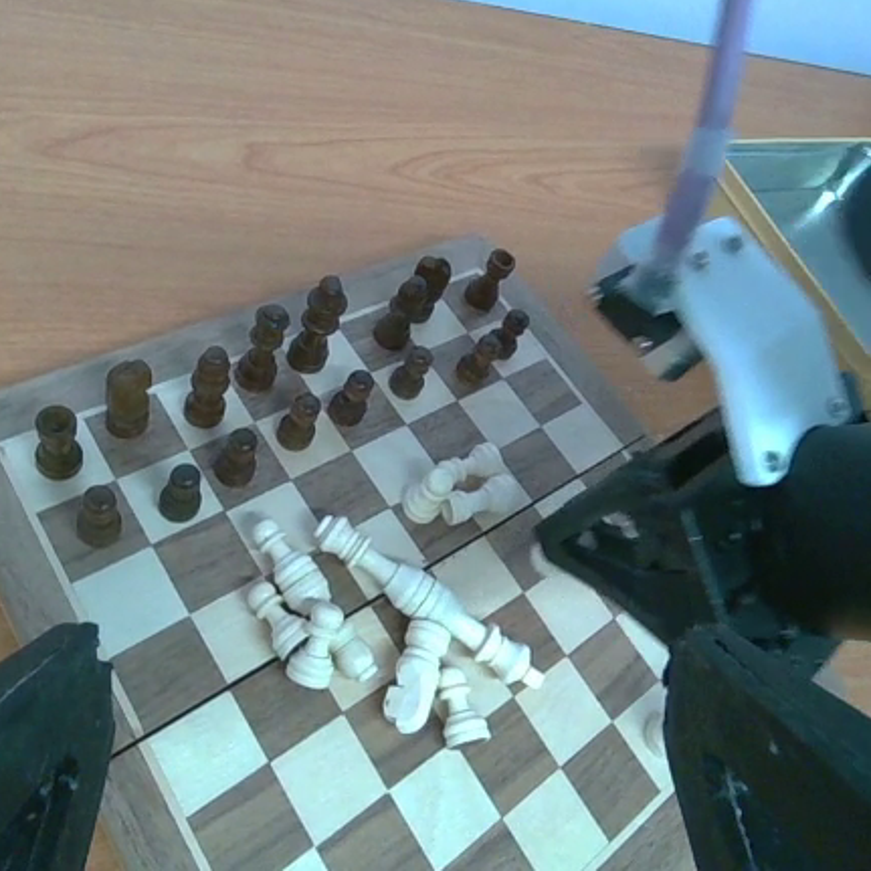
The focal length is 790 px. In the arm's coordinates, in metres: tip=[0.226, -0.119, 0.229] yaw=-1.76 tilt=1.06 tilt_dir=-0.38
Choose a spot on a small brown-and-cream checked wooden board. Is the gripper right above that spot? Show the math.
Small brown-and-cream checked wooden board: at (245, 768)
Going straight down, the gripper lands at: (199, 829)
Offset right in the image: about 0.013 m
Offset up in the image: about 0.018 m
Image right, in the arm's axes = (cos(yaw), sin(yaw)) = (cos(-1.76), sin(-1.76)) = (-0.188, -0.982)
Image up, in the arm's axes = (-sin(yaw), cos(yaw)) = (0.982, -0.188)
Move = offset right * image right + offset up * image up = 0.013 * (-0.188, -0.982) + 0.018 * (0.982, -0.188) = (0.015, -0.016) m
Goal = tip + move = (0.226, -0.119) + (0.015, -0.016) = (0.241, -0.135) m
Distance to move = sqrt(0.015^2 + (-0.016)^2) = 0.022 m
Lined up (within 0.02 m)? 0.022 >= 0.02, so no
